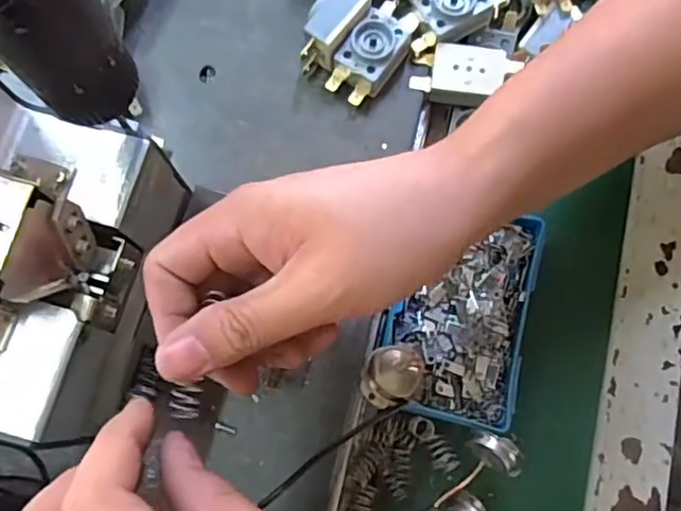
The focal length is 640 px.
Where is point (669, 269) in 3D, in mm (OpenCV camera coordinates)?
(184, 8, 359)

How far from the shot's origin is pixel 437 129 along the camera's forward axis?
1.226 ft

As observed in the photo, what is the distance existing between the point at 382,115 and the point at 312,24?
59mm

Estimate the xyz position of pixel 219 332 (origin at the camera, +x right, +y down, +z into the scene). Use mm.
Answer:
(-40, 25, 211)

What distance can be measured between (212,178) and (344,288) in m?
0.16

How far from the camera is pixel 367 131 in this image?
0.34 meters

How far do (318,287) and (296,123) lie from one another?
16.2 centimetres

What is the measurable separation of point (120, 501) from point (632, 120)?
230 millimetres

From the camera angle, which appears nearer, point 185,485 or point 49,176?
point 185,485

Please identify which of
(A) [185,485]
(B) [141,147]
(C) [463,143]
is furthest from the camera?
(B) [141,147]

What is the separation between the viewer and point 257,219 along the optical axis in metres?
0.22

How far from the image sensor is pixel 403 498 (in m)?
0.32

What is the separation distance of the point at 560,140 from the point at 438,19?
13.7 cm

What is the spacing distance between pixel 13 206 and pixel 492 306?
0.768 ft

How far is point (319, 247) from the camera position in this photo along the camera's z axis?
0.21 metres

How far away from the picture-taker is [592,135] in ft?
0.81

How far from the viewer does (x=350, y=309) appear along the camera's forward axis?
0.21m

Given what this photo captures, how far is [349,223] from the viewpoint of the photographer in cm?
21.4

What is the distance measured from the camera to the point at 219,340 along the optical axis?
0.694ft

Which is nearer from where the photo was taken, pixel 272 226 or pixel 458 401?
pixel 272 226

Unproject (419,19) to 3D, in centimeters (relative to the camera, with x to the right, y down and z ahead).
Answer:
(4.3, -12.7, 34.7)

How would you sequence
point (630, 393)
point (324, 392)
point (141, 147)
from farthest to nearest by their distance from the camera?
point (630, 393), point (324, 392), point (141, 147)

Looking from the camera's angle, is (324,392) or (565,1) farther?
(565,1)
